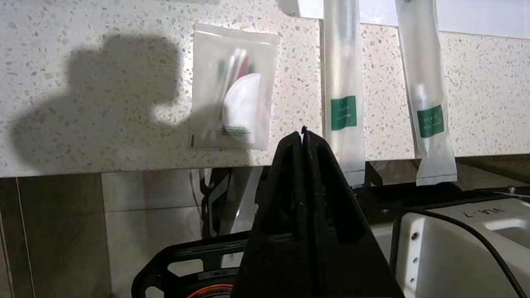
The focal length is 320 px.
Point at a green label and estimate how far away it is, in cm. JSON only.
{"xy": [342, 106], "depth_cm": 28.7}
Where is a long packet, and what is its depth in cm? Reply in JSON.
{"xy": [342, 26], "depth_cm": 27.0}
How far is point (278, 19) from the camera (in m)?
0.268
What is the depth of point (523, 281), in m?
0.291
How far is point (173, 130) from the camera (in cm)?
26.5
